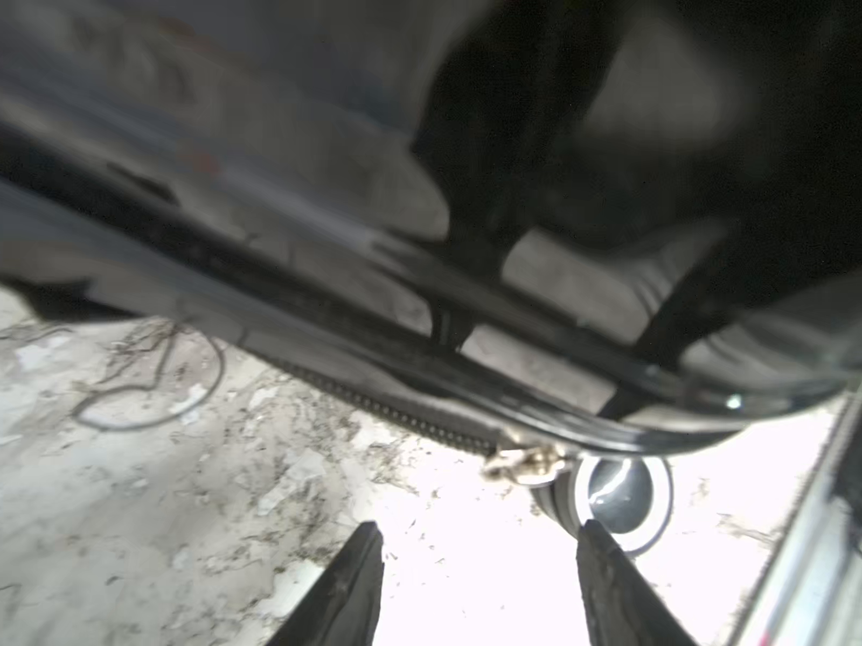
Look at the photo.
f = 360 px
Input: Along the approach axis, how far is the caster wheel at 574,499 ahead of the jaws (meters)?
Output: 0.055 meters
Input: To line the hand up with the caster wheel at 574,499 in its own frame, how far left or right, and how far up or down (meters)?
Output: 0.048 meters right, then 0.056 meters down
